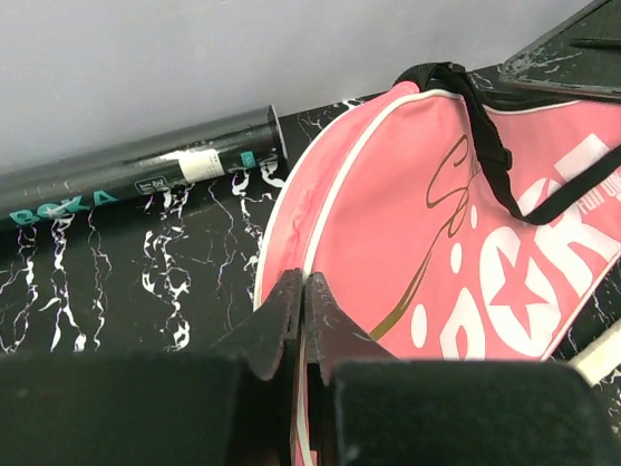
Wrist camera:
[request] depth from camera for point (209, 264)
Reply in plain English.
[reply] The picture puts point (209, 264) at a depth of 47.4 cm.
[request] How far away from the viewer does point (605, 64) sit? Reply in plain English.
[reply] As far as I can tell, point (605, 64) is 21.0 cm from the camera.
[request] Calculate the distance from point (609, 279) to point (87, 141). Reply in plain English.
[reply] Going straight from point (609, 279) to point (87, 141) covers 60.0 cm.
